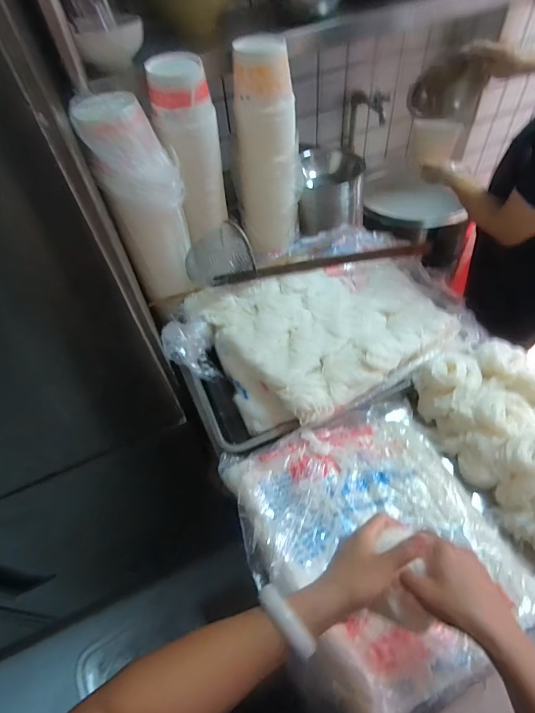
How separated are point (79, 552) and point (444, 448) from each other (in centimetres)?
92.3

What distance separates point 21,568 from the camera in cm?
87.9

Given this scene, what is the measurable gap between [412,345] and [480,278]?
49.0 cm

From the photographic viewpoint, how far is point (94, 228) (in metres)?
0.416

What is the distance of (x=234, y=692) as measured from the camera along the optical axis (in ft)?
1.098

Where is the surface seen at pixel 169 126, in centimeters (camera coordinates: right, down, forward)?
(-17.7, -41.5, 69.2)

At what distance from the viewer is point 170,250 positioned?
816mm

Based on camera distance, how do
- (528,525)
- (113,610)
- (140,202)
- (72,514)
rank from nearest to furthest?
1. (528,525)
2. (140,202)
3. (72,514)
4. (113,610)

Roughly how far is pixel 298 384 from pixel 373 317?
0.227 metres

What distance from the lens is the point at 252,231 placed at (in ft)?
3.105

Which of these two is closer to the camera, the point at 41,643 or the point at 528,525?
the point at 528,525

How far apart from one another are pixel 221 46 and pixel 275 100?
23.0 centimetres

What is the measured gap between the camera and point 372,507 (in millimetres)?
592

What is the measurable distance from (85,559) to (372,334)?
0.929 m

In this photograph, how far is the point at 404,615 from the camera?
38.1 cm

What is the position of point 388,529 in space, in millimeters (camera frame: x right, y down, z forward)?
(134, 191, 423)

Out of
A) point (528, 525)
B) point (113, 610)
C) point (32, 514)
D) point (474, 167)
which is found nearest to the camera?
point (528, 525)

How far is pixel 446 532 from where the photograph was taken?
0.565 metres

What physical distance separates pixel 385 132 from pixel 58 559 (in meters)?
1.632

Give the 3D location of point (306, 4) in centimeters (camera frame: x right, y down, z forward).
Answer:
(8.2, -74.9, 81.6)

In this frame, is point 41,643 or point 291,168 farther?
point 41,643

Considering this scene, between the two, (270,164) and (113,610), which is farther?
(113,610)

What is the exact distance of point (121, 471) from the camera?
3.253 ft
